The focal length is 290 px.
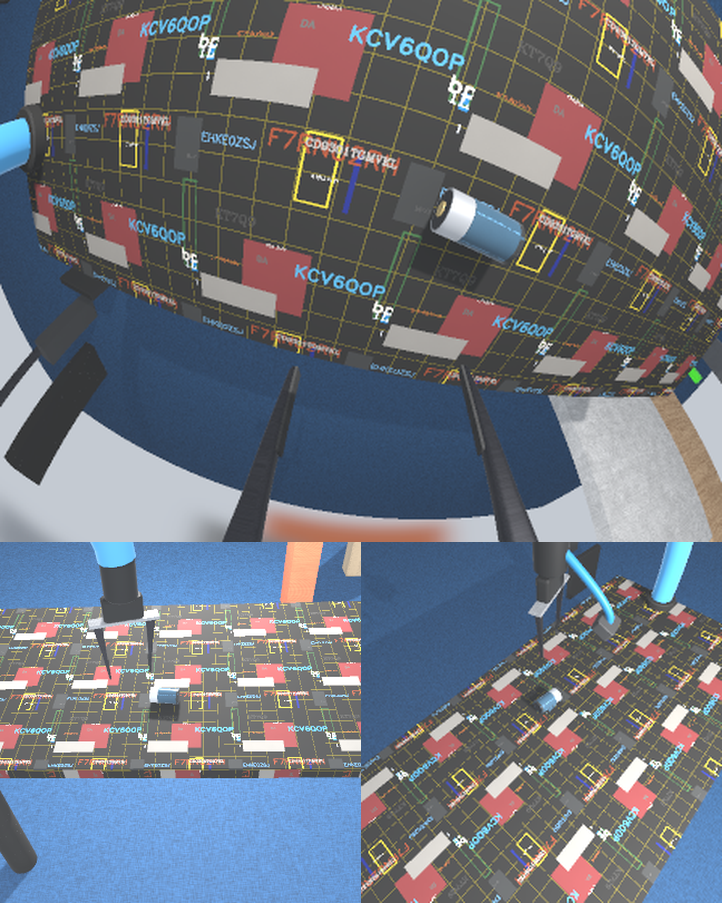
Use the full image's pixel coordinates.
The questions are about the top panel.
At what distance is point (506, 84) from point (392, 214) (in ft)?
0.419

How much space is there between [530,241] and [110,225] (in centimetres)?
41.3

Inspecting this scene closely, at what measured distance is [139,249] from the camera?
9.52 inches

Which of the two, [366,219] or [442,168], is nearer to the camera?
[442,168]

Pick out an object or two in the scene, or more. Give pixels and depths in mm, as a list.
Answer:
- battery [477, 226]: 174 mm

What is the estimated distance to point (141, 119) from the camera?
0.579ft

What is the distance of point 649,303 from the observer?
228 millimetres

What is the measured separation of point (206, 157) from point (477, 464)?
9.017 ft

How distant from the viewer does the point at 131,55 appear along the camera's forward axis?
0.475ft

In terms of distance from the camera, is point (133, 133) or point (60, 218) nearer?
point (133, 133)

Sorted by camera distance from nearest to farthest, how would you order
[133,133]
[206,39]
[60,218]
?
[206,39]
[133,133]
[60,218]

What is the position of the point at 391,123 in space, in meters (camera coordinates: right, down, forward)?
(0.019, -0.099, 0.176)

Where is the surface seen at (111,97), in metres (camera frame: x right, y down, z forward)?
(-0.232, -0.159, 0.163)

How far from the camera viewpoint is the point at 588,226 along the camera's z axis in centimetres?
19.6

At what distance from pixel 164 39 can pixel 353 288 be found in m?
0.272

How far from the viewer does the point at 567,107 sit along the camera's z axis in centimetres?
15.2

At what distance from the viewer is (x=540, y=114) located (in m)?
0.158

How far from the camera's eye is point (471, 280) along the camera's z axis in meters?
0.231
